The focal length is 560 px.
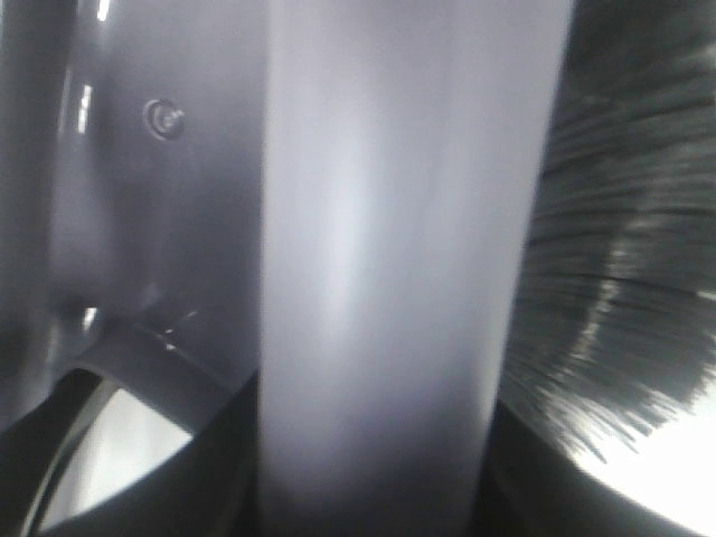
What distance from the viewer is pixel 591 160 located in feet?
0.392

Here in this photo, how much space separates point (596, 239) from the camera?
123 millimetres

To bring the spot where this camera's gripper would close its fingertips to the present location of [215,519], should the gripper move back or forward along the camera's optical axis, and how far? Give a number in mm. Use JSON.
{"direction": "back", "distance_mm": 58}

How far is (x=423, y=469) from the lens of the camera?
7.5 centimetres

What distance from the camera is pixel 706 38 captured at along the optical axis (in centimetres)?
10.3

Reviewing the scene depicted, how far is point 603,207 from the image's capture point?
121 mm

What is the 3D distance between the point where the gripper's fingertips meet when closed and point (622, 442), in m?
0.060

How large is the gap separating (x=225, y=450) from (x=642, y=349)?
0.299 ft

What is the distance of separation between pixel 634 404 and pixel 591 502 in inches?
2.60

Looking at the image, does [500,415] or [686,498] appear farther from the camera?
[686,498]

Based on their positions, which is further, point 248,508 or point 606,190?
point 606,190

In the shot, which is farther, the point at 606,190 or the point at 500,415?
the point at 606,190

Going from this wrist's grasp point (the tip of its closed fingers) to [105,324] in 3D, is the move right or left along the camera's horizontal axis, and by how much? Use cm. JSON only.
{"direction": "left", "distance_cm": 8.3}

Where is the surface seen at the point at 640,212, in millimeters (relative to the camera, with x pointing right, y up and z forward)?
(60, 8, 119)

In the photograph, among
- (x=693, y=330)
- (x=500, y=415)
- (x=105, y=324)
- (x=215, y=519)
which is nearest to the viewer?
(x=215, y=519)

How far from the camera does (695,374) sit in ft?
0.383

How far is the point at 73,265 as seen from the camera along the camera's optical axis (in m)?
0.181

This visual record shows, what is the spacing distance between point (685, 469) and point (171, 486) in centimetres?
10.7

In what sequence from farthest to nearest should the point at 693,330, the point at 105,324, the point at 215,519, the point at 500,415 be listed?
the point at 105,324 > the point at 693,330 > the point at 500,415 > the point at 215,519

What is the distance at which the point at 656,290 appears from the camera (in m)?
0.120

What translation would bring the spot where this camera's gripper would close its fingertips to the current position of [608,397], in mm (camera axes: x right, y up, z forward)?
(56, -2, 7)

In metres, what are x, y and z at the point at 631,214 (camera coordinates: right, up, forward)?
(0.058, 0.007, 0.120)

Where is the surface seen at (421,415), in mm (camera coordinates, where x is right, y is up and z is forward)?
(8, -22, 73)

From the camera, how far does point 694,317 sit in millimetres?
116

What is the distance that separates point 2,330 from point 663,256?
0.193 metres
